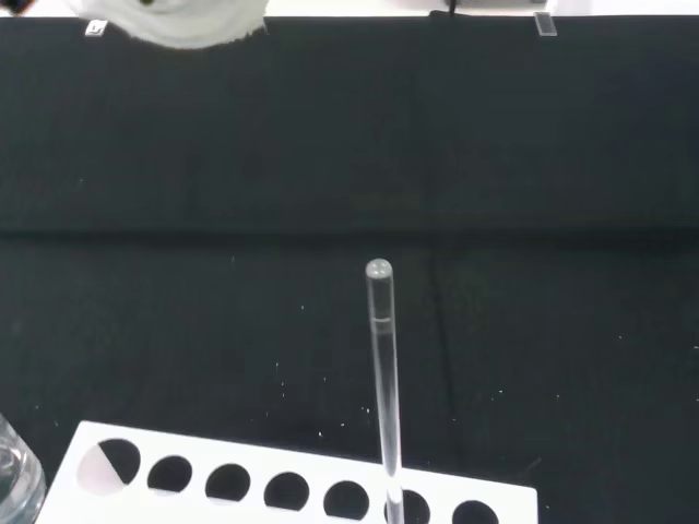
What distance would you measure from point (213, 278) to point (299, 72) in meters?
0.279

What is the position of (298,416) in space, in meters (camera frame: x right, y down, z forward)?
(-0.035, 0.100, 0.435)

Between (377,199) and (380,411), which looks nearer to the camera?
(380,411)

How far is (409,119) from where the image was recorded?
63.6 centimetres

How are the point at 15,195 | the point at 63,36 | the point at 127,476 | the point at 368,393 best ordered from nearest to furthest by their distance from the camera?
the point at 127,476
the point at 368,393
the point at 15,195
the point at 63,36

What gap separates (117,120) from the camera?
63.1 centimetres

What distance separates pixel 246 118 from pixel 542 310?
0.330 m

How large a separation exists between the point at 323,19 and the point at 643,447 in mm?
556

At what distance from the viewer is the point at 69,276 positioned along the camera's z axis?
509 mm

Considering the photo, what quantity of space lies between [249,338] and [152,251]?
0.386 ft

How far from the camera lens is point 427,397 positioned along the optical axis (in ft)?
1.456

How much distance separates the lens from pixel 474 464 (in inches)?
16.32

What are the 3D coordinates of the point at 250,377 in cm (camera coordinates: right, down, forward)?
(-6.9, 7.8, 45.3)

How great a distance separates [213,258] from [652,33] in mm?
548

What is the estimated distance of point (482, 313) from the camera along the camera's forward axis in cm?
48.8

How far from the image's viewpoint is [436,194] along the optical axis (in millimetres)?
570

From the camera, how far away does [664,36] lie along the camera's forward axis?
73.4 cm

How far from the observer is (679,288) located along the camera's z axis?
0.505 m

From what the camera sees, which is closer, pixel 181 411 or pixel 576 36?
pixel 181 411

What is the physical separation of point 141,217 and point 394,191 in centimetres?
21.2

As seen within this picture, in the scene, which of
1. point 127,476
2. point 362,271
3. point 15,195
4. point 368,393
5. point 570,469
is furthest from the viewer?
point 15,195

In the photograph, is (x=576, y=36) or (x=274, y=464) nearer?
(x=274, y=464)

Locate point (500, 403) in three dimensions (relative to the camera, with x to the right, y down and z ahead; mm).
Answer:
(98, 93, 442)
